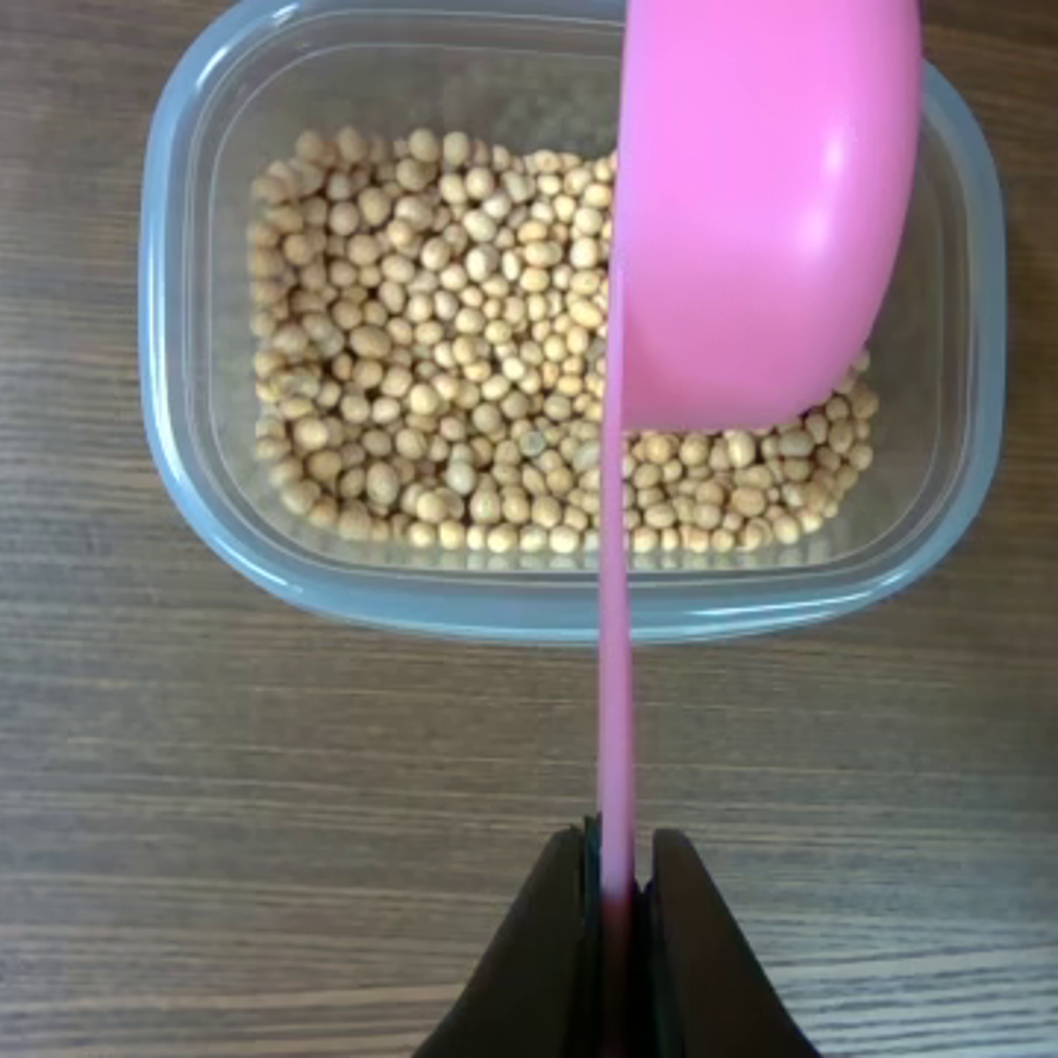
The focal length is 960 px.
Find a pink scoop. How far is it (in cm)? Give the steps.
Position in the image: (771, 83)
Opposite edges: (615, 214), (903, 214)
Span in the image = 903 − 615 = 288 px
Real span ≈ 3.1 cm
Distance = focal length × real span ÷ span in the image = 960 × 3.1 ÷ 288 = 10.3 cm
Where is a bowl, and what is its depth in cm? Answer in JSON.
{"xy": [492, 69], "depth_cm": 18.3}
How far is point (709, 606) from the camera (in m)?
0.184
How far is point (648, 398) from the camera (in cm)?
11.4
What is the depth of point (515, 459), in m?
0.222
